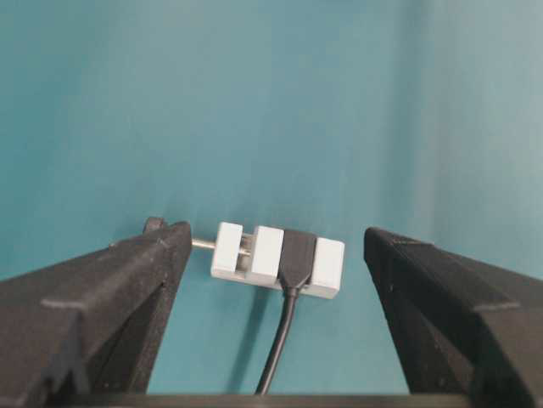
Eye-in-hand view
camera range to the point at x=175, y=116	12.8 in
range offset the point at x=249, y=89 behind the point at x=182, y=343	2.6 in
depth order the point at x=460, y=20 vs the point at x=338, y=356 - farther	the point at x=460, y=20
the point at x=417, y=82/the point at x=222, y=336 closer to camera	the point at x=222, y=336
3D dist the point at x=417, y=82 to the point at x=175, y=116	6.3 in
